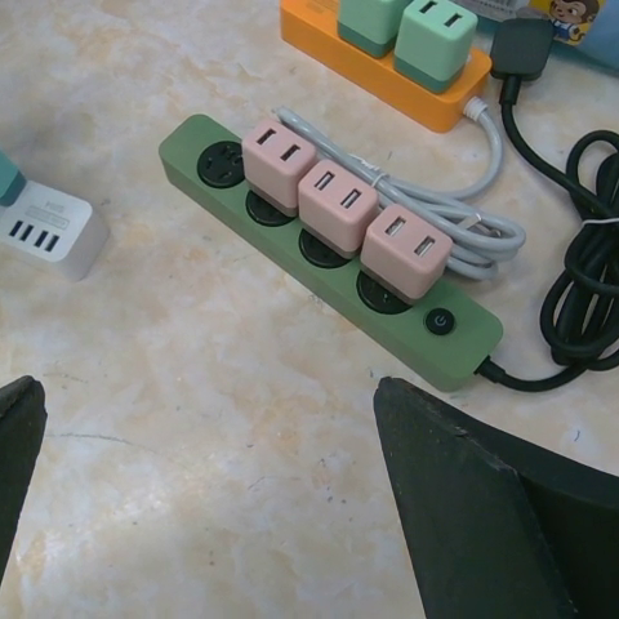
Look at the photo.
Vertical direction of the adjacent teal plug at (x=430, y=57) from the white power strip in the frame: up
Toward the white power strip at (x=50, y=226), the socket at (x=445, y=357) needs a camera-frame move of 237 mm left, 82 mm up and 67 mm forward.
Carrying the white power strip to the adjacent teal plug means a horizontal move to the right in the frame.
